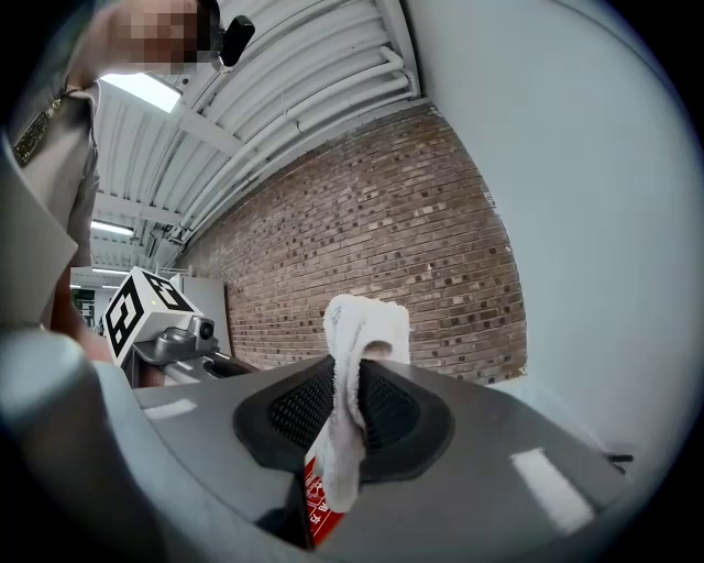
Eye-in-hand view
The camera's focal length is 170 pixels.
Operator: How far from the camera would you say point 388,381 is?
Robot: approximately 7.3 centimetres
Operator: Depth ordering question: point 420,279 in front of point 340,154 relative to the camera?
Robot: yes
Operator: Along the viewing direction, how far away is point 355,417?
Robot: approximately 9.1 centimetres
